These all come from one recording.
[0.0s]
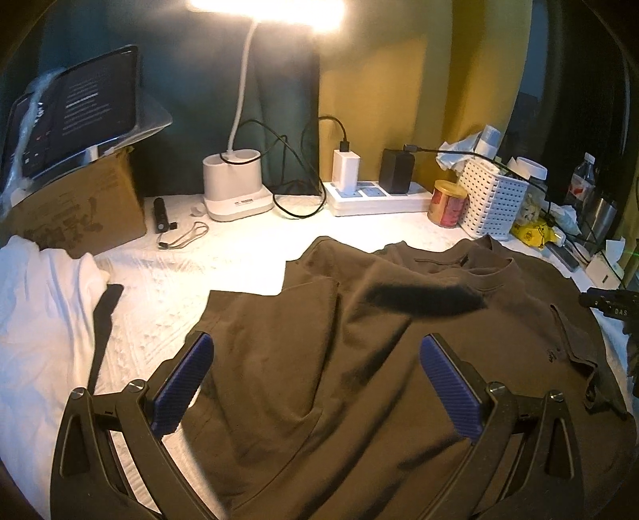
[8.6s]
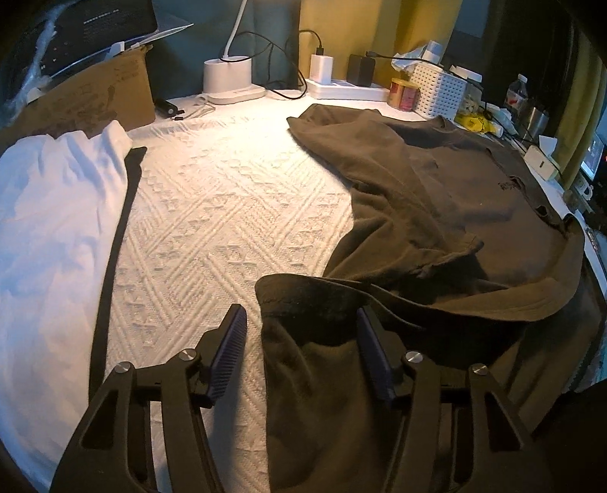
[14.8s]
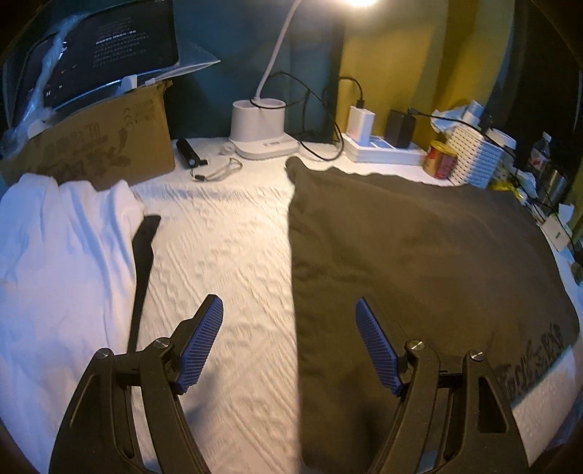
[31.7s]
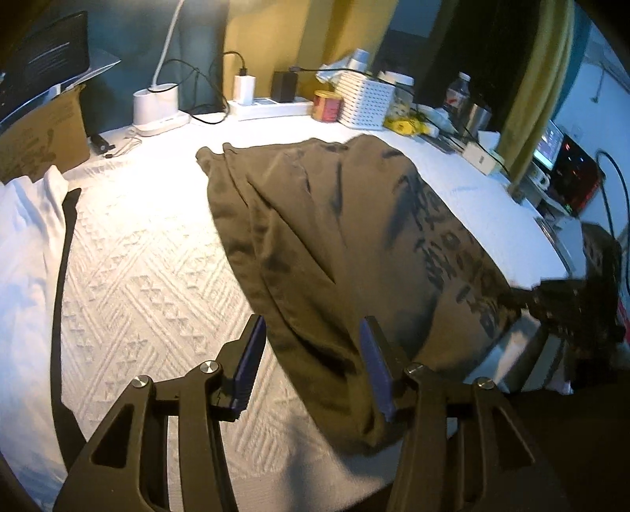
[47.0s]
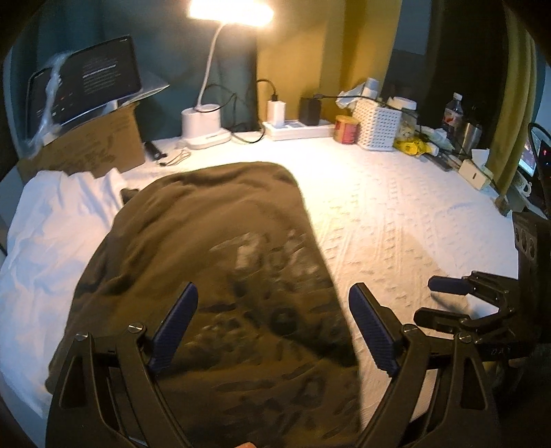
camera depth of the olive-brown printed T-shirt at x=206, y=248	19.4 cm
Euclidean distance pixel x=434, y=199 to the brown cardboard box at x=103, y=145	62.6 cm
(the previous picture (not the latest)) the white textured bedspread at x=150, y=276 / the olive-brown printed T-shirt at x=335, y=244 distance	14.9 cm
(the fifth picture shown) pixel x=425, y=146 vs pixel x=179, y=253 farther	Pixel x=425, y=146
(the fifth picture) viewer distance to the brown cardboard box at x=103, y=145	25.6 cm
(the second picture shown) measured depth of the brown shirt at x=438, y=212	17.8 cm
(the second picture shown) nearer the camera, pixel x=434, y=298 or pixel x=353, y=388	Pixel x=353, y=388
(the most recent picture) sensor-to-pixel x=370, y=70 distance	36.3 cm
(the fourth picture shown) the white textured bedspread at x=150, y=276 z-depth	15.9 cm
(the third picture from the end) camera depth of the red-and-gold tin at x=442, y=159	31.8 cm
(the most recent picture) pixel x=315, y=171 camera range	36.0 cm
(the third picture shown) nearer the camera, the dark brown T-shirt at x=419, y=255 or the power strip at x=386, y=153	The dark brown T-shirt
